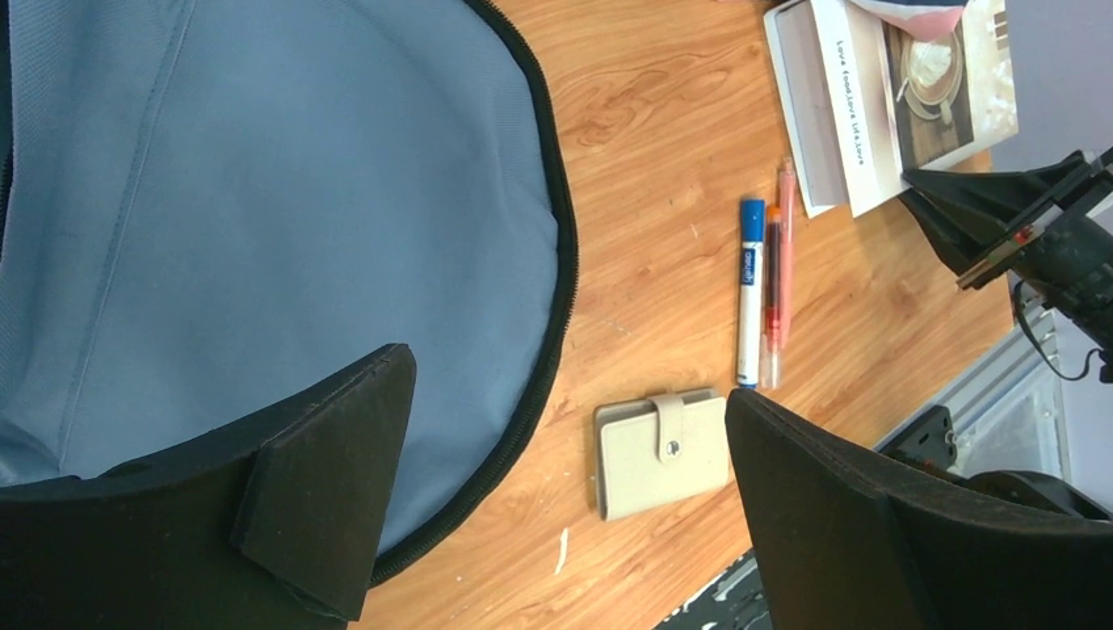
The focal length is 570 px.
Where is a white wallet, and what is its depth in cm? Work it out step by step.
Position in the image: (662, 432)
Edges: (651, 397), (670, 501)
Apparent size = sqrt((670 - 651)^2 + (501 - 397)^2) = 106 px
True size ≈ 7.8 cm
Distance from the camera = focal length * true size / apparent size = 570 * 7.8 / 106 = 41.9 cm
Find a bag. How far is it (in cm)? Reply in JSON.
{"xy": [288, 204], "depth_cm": 22.9}
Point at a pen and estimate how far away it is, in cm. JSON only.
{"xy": [751, 278], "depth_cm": 42.2}
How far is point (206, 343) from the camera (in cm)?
23.6
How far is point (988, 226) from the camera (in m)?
0.40
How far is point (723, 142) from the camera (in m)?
0.41
